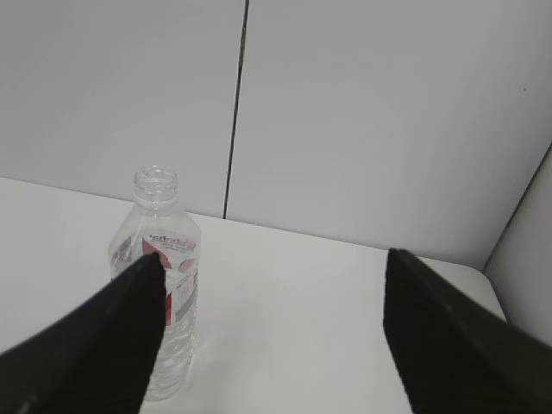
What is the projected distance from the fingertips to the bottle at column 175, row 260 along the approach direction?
6.4 inches.

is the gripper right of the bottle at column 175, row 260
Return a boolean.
True

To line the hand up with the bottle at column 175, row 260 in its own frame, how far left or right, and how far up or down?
Left: 2.7 inches, down: 3.9 inches.

